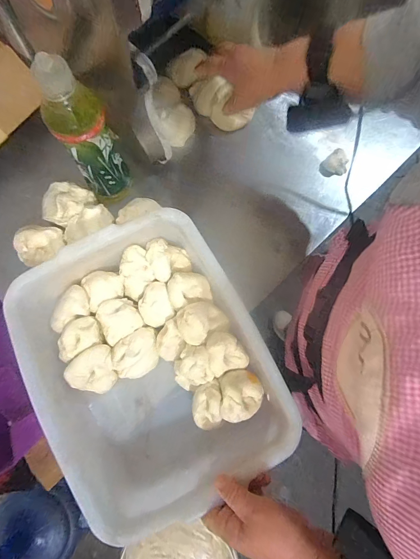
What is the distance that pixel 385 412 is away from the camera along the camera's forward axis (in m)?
0.209

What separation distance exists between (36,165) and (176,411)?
0.479m

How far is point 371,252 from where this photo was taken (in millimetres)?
257

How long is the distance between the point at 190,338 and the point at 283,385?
0.129m

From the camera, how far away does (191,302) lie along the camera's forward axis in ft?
1.437

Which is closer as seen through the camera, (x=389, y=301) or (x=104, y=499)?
(x=389, y=301)

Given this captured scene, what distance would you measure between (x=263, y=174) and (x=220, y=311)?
0.262 m

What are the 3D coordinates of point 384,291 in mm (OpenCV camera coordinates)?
(123, 9, 226)

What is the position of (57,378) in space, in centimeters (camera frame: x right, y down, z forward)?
(-20.8, 13.6, 41.7)

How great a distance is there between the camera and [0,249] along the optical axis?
52.5 cm

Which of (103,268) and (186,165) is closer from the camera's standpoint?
(103,268)

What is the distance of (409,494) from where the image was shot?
0.632 ft

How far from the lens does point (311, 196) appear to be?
1.759 ft

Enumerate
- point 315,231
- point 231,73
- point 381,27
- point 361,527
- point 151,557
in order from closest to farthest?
point 361,527 → point 381,27 → point 231,73 → point 315,231 → point 151,557

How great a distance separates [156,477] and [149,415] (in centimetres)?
8.3

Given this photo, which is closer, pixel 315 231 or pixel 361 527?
pixel 361 527

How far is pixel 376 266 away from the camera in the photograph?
24.2cm

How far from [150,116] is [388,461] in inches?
19.00

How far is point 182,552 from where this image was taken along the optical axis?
2.636 feet

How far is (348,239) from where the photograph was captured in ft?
1.259

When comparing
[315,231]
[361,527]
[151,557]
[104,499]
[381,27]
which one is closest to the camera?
[361,527]

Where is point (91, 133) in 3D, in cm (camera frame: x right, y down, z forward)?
(-14.4, -17.6, 38.5)

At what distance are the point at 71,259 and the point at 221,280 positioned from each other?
0.203m
